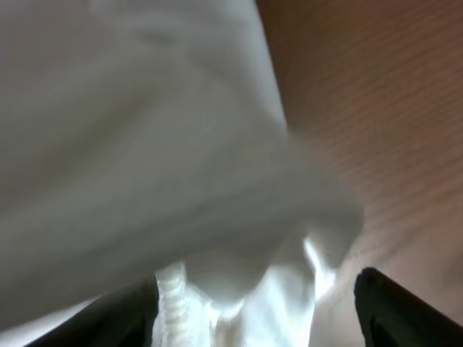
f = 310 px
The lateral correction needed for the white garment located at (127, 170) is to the left.
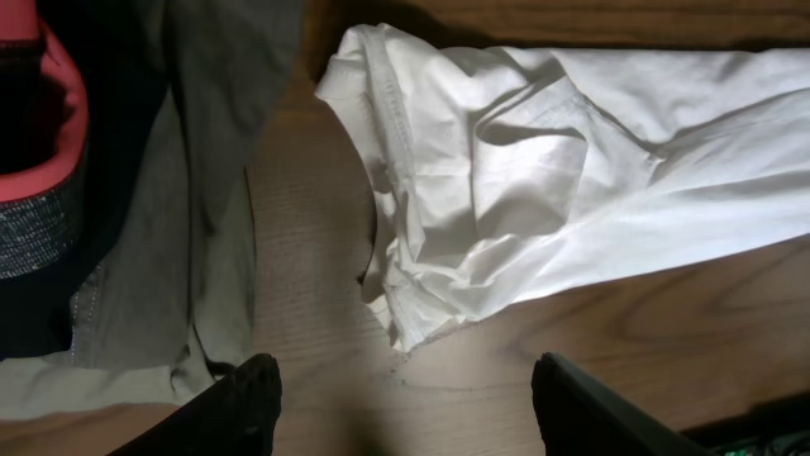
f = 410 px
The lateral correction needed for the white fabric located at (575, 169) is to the right.
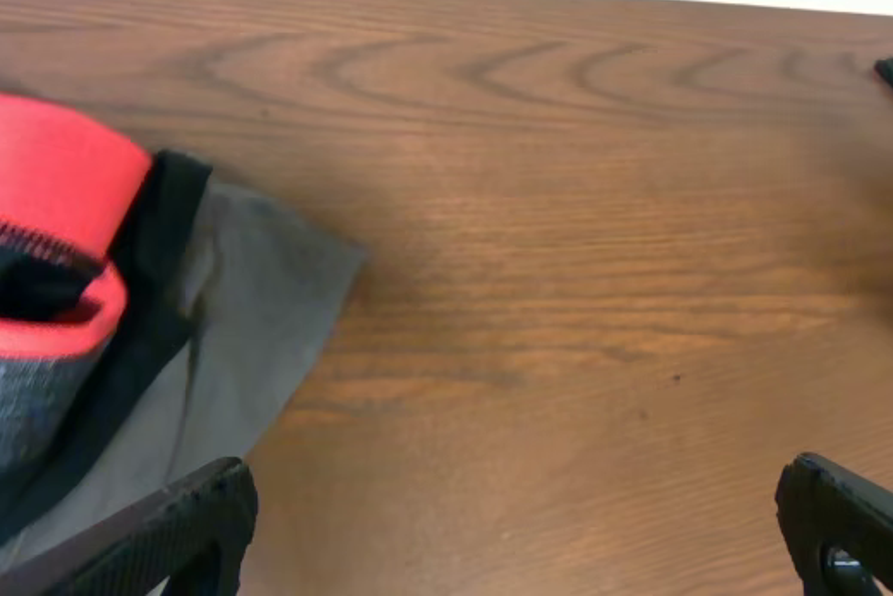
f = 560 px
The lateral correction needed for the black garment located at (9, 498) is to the left.
